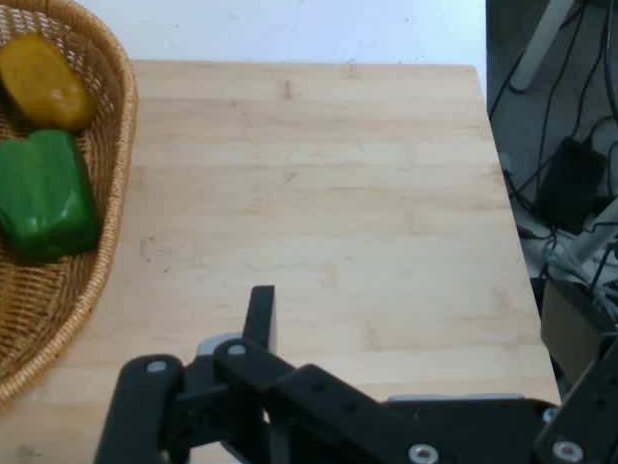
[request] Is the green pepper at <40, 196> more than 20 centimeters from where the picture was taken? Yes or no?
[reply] yes
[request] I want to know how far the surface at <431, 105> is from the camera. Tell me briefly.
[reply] It's roughly 57.7 centimeters from the lens.
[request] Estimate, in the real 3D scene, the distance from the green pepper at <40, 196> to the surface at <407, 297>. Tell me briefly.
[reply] ~27.5 centimeters
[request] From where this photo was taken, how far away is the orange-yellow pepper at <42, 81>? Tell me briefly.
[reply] It's about 47.1 centimeters away.
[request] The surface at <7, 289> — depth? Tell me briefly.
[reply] Approximately 43.6 centimeters.
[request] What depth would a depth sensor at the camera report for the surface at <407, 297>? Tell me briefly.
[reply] I'd say 47.5 centimeters.
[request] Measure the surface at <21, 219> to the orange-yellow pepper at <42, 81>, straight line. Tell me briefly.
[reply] About 12.9 centimeters, straight-line.
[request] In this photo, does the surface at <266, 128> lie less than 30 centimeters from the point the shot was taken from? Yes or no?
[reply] no
